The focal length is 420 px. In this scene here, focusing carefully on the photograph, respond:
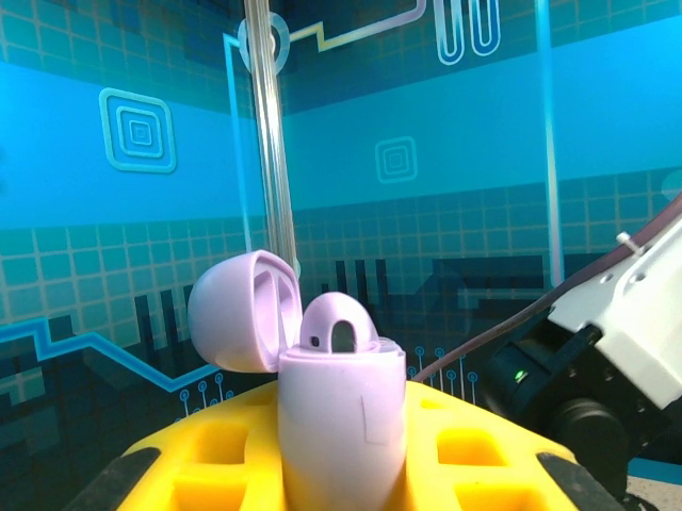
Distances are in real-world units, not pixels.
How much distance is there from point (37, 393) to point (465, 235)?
0.628 m

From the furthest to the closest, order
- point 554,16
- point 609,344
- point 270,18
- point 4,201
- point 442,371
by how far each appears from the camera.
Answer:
point 270,18, point 442,371, point 554,16, point 4,201, point 609,344

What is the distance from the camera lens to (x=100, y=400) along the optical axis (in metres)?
0.543

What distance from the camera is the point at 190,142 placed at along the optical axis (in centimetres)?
69.1

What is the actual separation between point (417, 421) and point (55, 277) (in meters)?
0.568

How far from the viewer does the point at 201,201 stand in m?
0.706

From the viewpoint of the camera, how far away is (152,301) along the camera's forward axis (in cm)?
61.8

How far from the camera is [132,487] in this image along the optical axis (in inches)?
2.04

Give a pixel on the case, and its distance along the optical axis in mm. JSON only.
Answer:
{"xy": [341, 421], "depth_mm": 56}

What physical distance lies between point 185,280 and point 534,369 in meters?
0.572

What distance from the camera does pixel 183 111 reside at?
2.235 feet

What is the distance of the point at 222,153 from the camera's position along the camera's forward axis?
75.1 cm

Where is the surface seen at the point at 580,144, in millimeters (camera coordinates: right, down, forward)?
(343, -159, 589)

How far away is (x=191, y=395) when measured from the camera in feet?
2.190

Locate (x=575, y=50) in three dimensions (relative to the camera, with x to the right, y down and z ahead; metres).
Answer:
(0.330, -0.287, 0.576)

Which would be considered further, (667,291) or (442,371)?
(442,371)

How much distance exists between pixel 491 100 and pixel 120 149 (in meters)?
0.556

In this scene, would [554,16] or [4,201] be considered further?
[554,16]
